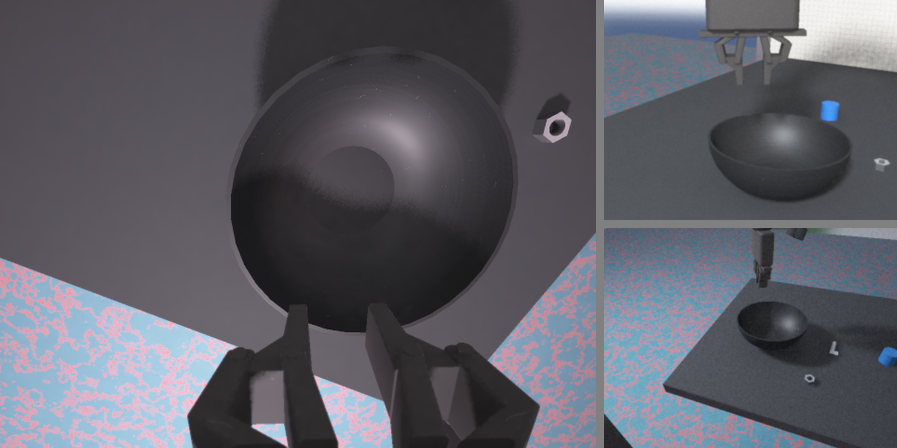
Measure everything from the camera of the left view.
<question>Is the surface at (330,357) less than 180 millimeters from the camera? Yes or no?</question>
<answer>No</answer>
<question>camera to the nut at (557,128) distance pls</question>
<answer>22.8 centimeters.</answer>
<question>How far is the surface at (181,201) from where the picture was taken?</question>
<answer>The camera is 23.0 centimeters from the surface at (181,201).</answer>
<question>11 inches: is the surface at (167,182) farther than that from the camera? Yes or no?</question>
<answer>No</answer>
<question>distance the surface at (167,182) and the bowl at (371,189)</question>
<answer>Just about 15.6 centimeters.</answer>
